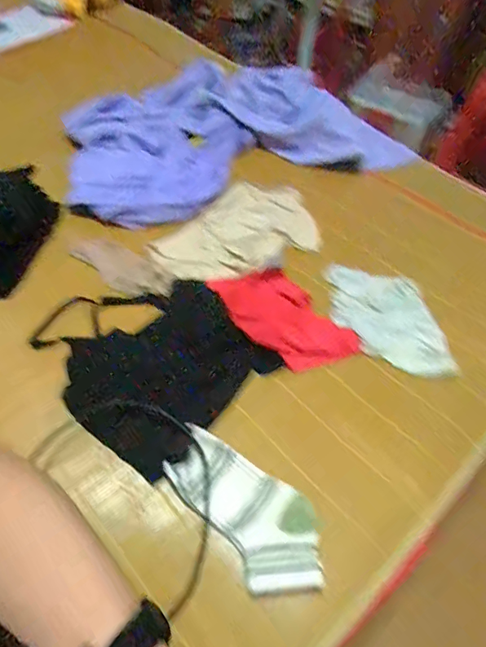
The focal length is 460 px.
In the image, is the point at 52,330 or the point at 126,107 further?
the point at 126,107

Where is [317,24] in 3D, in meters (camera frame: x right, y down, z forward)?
(0.282, -1.135, 1.725)

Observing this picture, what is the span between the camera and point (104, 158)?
2.711 feet

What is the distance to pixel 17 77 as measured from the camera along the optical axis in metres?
1.36

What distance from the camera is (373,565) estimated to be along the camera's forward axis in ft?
1.62

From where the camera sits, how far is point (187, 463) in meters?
0.50

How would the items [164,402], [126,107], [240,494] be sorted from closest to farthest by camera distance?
[240,494]
[164,402]
[126,107]

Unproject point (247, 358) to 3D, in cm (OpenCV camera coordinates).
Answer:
(0.6, 4.6, 61.0)

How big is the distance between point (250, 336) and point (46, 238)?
1.385ft

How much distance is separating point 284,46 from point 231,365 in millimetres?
1669

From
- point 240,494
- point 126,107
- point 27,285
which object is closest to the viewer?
point 240,494

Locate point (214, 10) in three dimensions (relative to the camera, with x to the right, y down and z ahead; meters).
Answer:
(-0.105, -1.133, 1.646)

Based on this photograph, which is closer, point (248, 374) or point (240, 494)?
point (240, 494)

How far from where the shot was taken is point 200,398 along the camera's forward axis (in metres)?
0.59

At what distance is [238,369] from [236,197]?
13.69 inches

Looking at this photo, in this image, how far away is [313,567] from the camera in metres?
0.46

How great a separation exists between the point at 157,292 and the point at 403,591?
696 millimetres

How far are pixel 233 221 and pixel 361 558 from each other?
0.54m

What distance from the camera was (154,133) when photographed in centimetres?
90.5

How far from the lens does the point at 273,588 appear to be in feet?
1.47

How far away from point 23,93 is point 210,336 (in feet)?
4.20

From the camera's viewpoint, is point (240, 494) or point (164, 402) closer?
point (240, 494)

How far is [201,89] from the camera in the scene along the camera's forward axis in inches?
38.51
